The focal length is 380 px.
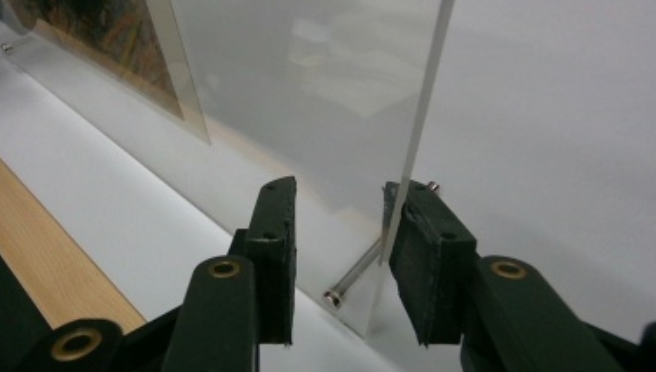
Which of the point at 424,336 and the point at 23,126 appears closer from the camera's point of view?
the point at 424,336

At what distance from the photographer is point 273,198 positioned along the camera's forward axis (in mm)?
94

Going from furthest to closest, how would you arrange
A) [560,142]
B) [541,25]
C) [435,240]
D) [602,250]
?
[541,25] > [560,142] > [602,250] > [435,240]

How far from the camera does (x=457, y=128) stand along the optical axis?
182mm

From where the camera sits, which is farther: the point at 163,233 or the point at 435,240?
the point at 163,233

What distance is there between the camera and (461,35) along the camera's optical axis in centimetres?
21.7

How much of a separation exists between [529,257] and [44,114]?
0.288 meters

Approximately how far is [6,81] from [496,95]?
0.332m

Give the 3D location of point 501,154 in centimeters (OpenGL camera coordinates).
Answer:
(7.7, 1.4, -17.1)

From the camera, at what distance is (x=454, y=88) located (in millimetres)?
196

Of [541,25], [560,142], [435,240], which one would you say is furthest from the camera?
[541,25]

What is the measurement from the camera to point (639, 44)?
194 mm

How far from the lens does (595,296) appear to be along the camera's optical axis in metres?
0.135

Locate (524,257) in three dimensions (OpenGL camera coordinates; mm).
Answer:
(73, -27, -145)

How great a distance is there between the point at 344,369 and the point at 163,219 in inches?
4.26

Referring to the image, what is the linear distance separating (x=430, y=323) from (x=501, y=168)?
0.108 metres

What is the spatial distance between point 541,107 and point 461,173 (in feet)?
0.178

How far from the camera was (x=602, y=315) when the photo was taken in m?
0.132

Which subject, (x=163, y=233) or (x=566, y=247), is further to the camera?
(x=163, y=233)

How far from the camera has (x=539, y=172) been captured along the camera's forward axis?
0.537ft

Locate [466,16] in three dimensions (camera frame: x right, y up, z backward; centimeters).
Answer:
(8.2, 10.0, -22.6)

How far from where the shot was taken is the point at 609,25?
204 millimetres

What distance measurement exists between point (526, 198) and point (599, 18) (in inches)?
4.93
